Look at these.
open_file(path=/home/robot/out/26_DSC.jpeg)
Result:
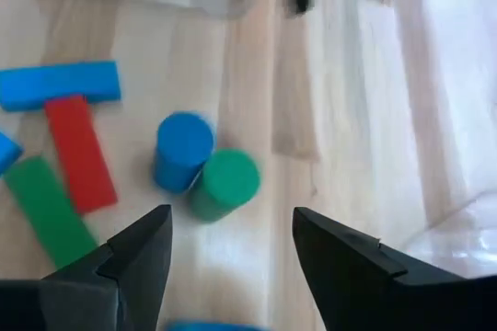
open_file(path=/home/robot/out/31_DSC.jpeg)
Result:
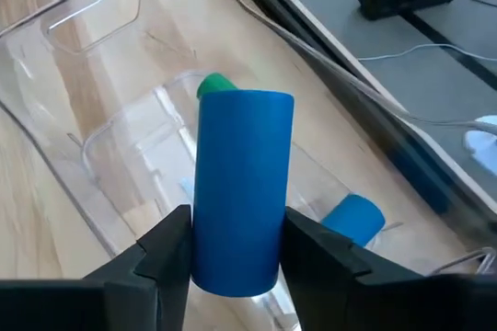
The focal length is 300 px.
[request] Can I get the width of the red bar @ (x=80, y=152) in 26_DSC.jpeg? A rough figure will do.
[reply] 25 mm.
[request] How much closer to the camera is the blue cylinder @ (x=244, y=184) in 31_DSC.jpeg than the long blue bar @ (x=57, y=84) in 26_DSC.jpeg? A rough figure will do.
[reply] 108 mm.
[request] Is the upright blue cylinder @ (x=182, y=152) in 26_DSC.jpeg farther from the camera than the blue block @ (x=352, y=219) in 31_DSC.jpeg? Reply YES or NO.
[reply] NO.
